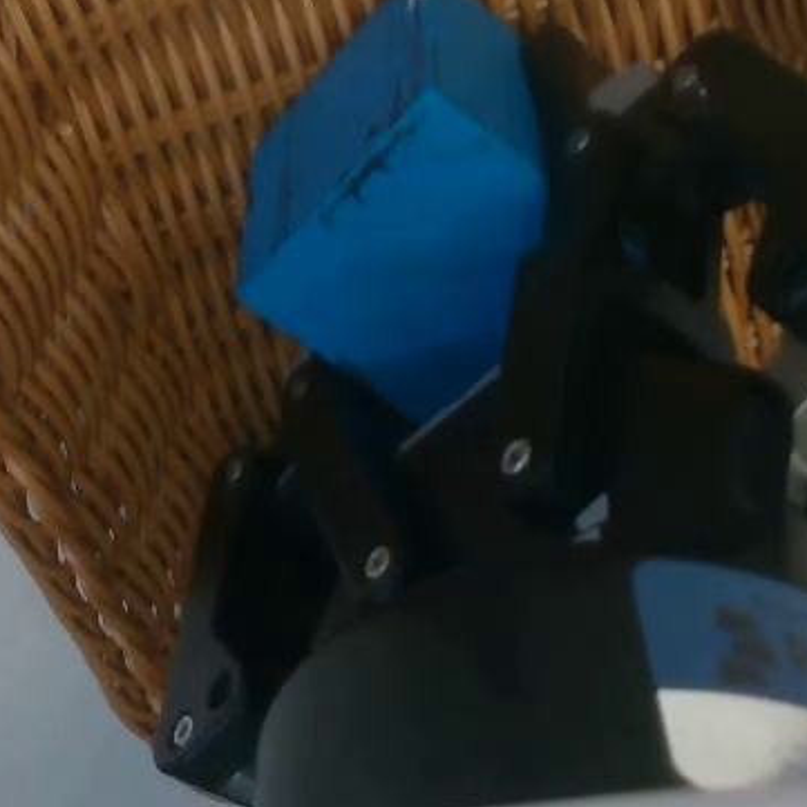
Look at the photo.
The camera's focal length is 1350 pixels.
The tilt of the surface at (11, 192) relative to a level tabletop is 67°.
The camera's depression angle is 50°.
